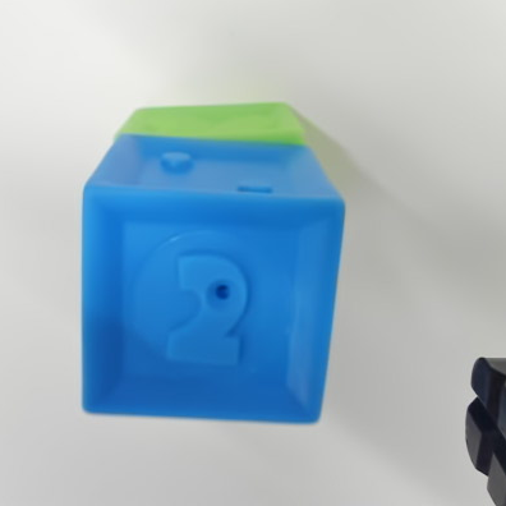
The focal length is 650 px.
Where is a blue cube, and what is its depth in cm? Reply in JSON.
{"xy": [212, 238], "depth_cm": 13.1}
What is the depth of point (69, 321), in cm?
25.3
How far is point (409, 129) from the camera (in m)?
0.232
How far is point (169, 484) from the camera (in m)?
0.275
